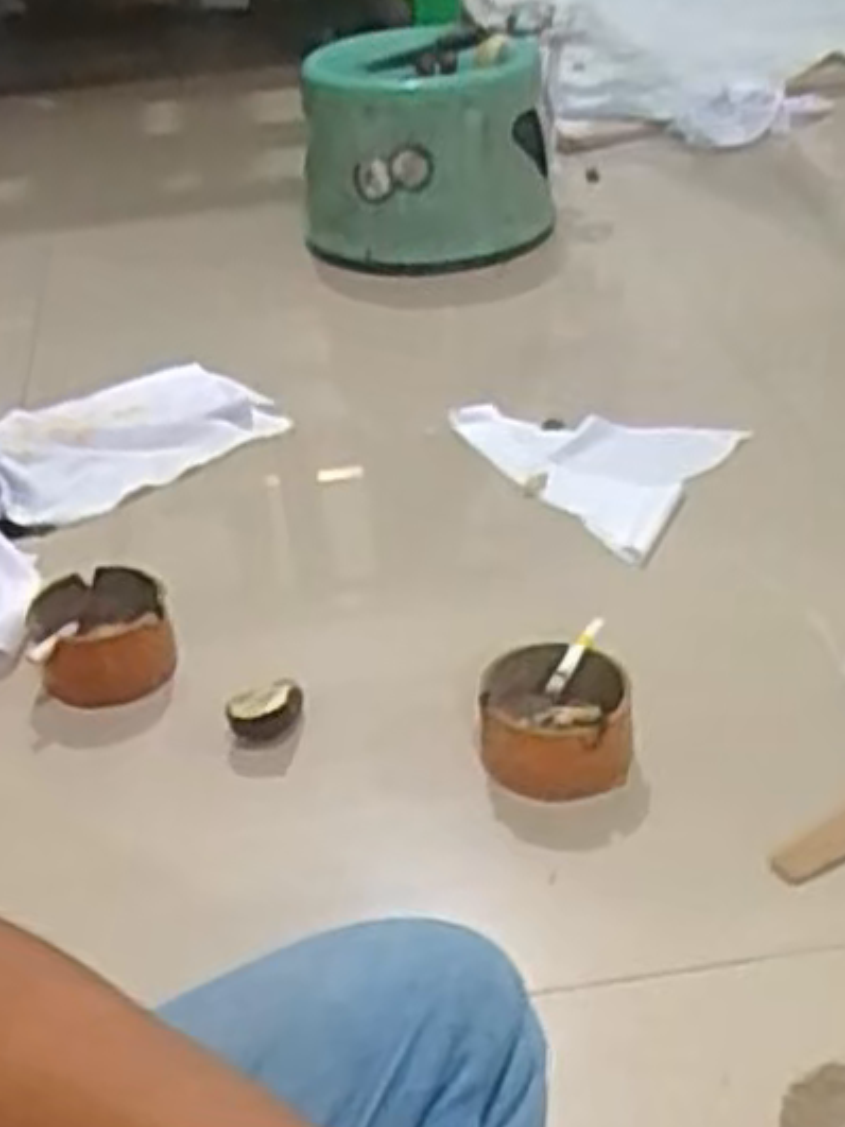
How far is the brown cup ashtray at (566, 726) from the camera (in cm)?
81.2
